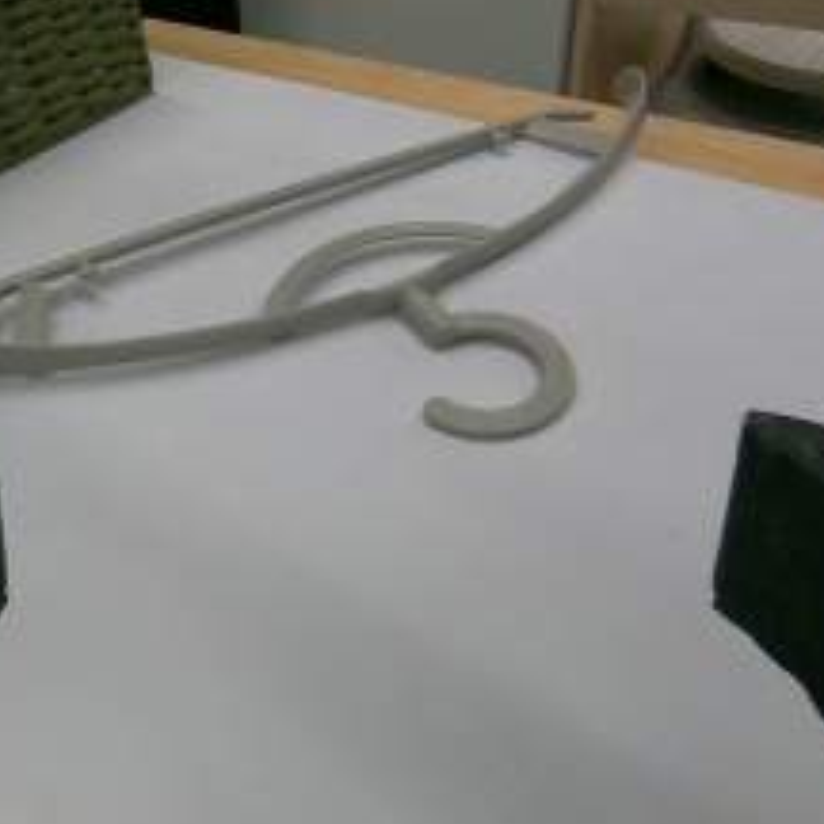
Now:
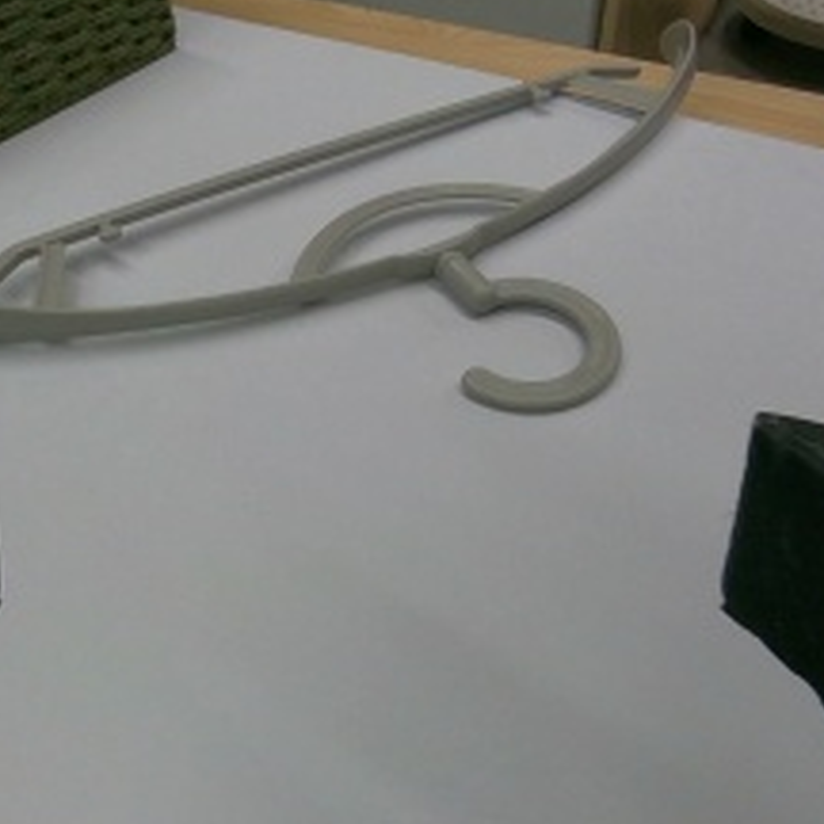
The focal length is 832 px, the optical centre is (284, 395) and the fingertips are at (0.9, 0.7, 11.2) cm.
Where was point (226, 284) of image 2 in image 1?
[199, 319]
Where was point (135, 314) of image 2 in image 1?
[112, 348]
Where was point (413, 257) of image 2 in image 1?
[380, 291]
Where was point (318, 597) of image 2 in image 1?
[290, 617]
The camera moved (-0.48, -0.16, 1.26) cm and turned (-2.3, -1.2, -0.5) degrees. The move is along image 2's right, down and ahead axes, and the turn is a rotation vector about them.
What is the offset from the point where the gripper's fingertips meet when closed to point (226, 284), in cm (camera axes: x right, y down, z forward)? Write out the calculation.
In image 1: (199, 319)
Lens distortion: small
With the camera's turn undone = (199, 319) rotated by (2.3, 1.2, 0.5) degrees = (217, 285)
Shift in x = 217 - 226 = -9 px, too small to triangulate
Depth ≈ 34.8 cm
Right of the camera = (x - centre x) * depth / focal length = (226 - 284) * 34.8 / 832 = -2.4 cm
Down from the camera = (y - centre y) * depth / focal length = (284 - 395) * 34.8 / 832 = -4.6 cm
From the fingertips = (right, down, depth) - fingertips = (-2.4, -4.6, 34.8) - (0.9, 0.7, 11.2) = (-3.3, -5.3, 23.6) cm
Is that point where the fingertips would close? no
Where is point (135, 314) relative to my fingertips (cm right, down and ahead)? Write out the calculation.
In image 1: (112, 348)
Lens distortion: small
With the camera's turn undone = (112, 348) rotated by (2.3, 1.2, 0.5) degrees = (130, 313)
Shift in x = 130 - 135 = -5 px, too small to triangulate
Depth ≈ 32.4 cm
Right of the camera = (x - centre x) * depth / focal length = (135 - 284) * 32.4 / 832 = -5.8 cm
Down from the camera = (y - centre y) * depth / focal length = (314 - 395) * 32.4 / 832 = -3.2 cm
From the fingertips = (right, down, depth) - fingertips = (-5.8, -3.2, 32.4) - (0.9, 0.7, 11.2) = (-6.7, -3.9, 21.2) cm
Is that point where the fingertips would close? no
